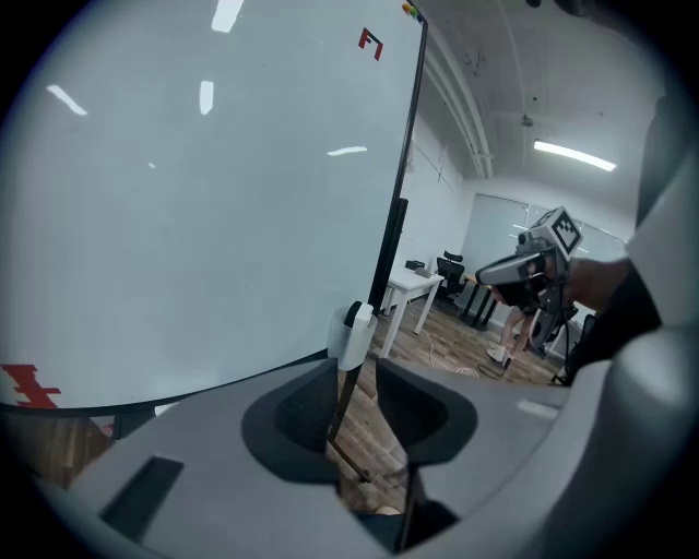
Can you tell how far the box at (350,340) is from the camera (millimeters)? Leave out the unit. 257
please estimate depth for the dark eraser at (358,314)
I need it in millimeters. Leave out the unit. 260
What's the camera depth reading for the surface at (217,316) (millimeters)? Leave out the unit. 156
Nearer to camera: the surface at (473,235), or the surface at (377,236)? surface at (377,236)
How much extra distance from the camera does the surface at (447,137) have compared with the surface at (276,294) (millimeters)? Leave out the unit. 1707
